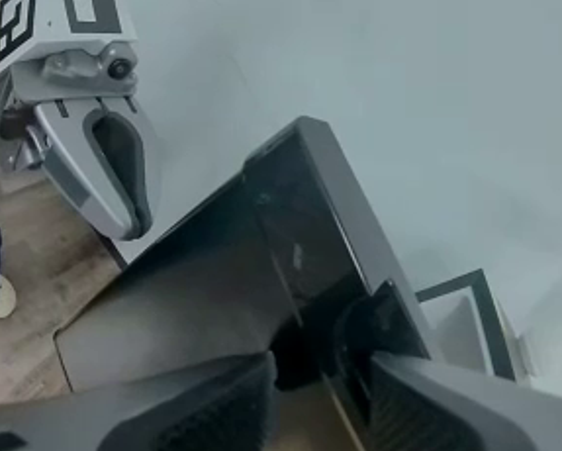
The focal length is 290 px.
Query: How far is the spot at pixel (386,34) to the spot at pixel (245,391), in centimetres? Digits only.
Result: 62.0
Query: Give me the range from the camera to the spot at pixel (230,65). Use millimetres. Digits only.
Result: 656
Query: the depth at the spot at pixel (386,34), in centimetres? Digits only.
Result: 48.7
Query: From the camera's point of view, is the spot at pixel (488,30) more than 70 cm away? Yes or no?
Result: No.
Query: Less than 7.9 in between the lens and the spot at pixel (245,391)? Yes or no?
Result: Yes.
